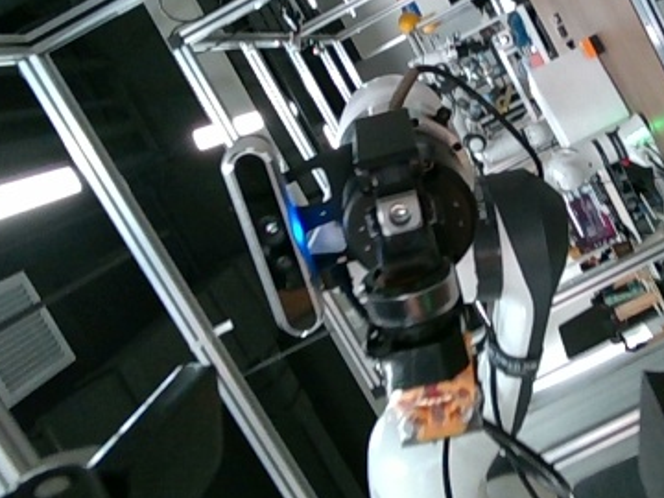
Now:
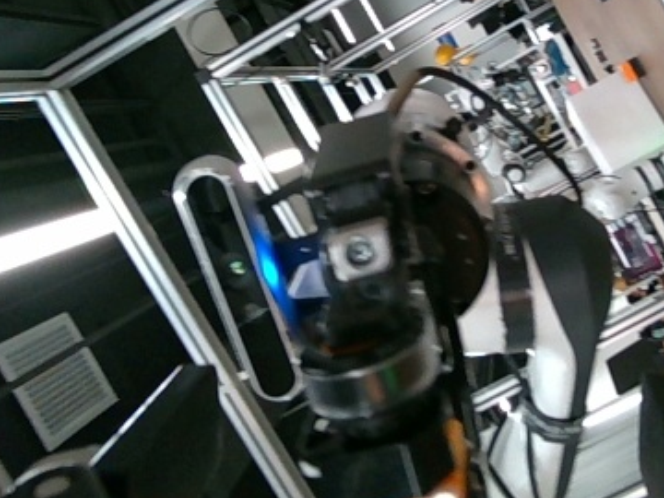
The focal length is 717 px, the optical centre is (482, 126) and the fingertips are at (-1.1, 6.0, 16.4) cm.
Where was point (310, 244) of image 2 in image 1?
[328, 209]
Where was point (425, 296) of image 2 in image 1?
[437, 247]
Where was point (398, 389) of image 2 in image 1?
[432, 308]
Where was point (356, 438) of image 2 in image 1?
[403, 341]
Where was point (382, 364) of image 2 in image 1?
[421, 291]
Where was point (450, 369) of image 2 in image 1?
[460, 300]
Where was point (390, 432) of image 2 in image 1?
[427, 336]
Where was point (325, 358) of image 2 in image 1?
[382, 287]
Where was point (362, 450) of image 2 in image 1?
[406, 350]
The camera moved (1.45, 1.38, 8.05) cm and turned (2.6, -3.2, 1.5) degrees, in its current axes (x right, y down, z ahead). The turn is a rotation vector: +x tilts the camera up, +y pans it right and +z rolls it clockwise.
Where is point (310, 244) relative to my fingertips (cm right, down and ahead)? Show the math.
In image 1: (328, 209)
Lens distortion: small
Without the rotation = (328, 209) rotated by (-2.6, 3.2, -1.5) degrees = (371, 245)
Shift in x = 371 − 310 = 61 px
Pixels from centre = 371 − 482 = -111 px
Depth = (focal length × move right − pixels from centre × move ahead) / shift = (717 × 1.45 − (-111) × 8.05) / 61 = (1039.65 − (-893.55)) / 61 = 1933.2 / 61 = 31.7 cm
Right of the camera = (x − centre x) × depth / focal length = (310 − 482) × 31.7 / 717 = -7.6 cm
Down from the camera = (y − centre y) × depth / focal length = (244 − 126) × 31.7 / 717 = 5.2 cm
Offset = (right, down, depth) − fingertips = (-7.6, 5.2, 31.7) − (-1.1, 6.0, 16.4) = (-6.5, -0.8, 15.3) cm
Between the fingers? no
